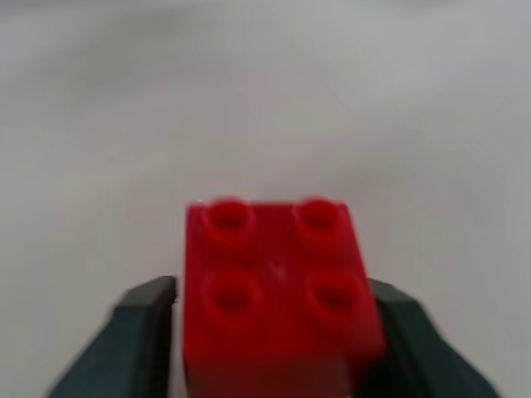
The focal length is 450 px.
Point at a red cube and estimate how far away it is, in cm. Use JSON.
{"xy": [283, 331], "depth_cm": 6.8}
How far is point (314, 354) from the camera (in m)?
0.067
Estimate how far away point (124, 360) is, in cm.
6.6
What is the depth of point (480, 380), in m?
0.064
